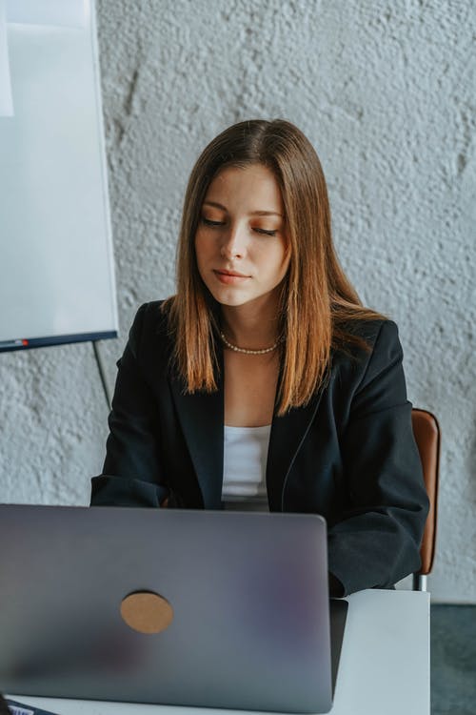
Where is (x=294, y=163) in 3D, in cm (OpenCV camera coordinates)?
(9, -30, 132)

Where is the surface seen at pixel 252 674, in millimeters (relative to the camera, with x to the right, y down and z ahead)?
(14, 296, 791)

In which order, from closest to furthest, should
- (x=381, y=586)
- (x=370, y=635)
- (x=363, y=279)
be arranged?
(x=370, y=635) → (x=381, y=586) → (x=363, y=279)

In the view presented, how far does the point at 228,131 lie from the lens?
1365 mm

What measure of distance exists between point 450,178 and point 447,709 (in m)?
1.23

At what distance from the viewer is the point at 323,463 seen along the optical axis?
1.34 meters

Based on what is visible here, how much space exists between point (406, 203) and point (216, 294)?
924 mm

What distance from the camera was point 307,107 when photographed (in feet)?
6.78

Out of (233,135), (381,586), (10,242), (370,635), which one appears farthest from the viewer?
(10,242)

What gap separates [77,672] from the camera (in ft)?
2.74

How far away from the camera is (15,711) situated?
0.80m

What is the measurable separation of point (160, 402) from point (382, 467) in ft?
1.29

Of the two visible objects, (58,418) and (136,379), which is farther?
(58,418)

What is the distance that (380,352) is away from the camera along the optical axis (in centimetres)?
137

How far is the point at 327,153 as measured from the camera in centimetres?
208

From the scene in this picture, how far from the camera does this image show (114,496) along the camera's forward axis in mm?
1346

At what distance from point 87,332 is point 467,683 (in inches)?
47.5

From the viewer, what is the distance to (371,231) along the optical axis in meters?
2.11

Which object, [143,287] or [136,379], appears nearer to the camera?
[136,379]

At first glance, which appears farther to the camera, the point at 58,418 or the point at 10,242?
the point at 58,418

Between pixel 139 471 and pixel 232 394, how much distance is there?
20 centimetres

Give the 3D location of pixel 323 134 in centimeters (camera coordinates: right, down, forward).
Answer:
(21, -55, 207)

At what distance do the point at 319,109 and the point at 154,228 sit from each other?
0.52 meters
